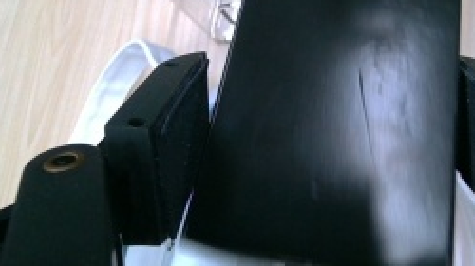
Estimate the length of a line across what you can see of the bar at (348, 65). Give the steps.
Physical size ~ 5.1 cm
Endpoints: (228, 60), (458, 70)
Apparent size = sqrt((458 - 228)**2 + (70 - 60)**2) = 230 px
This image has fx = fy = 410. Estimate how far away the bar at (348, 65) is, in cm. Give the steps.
Distance from the camera = focal length * physical size / apparent size = 410 * 5.1 / 230 = 9.1 cm
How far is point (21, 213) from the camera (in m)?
0.06
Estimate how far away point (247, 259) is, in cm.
8.1
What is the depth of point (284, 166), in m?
0.09
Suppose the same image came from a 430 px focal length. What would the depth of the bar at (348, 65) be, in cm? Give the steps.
Distance from the camera = focal length * physical size / apparent size = 430 * 5.1 / 230 = 9.5 cm
